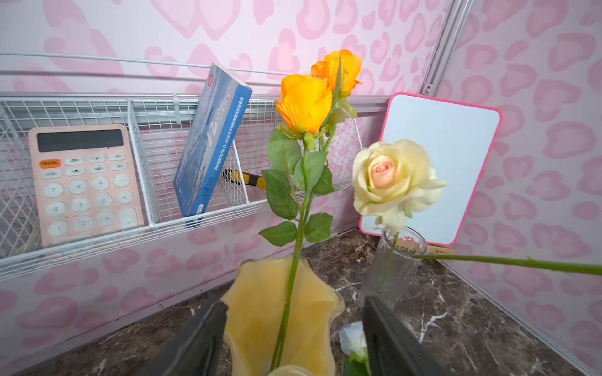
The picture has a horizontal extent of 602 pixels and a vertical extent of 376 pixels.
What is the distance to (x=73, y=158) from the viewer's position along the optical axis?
0.237m

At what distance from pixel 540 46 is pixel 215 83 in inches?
25.90

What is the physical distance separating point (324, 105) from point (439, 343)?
50.8 centimetres

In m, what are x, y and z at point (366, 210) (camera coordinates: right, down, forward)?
(0.078, 0.023, 0.225)

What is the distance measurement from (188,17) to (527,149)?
0.726m

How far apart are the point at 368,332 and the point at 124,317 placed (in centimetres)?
54.6

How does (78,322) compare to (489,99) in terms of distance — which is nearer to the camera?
(78,322)

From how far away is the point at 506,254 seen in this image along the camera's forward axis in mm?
556

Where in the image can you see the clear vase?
[390, 269]

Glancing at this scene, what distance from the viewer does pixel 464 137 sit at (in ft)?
1.706

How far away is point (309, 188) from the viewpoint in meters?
0.250

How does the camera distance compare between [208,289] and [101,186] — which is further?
[208,289]

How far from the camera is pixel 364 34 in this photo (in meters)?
0.443

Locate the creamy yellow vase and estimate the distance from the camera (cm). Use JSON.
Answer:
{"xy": [260, 312], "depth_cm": 29.5}

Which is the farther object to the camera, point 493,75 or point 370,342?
point 493,75

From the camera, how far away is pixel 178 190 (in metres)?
0.312

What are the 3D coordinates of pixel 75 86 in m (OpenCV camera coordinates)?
(-0.275, -0.120, 0.264)

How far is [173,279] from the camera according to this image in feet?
1.536

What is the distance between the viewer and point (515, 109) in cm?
48.8
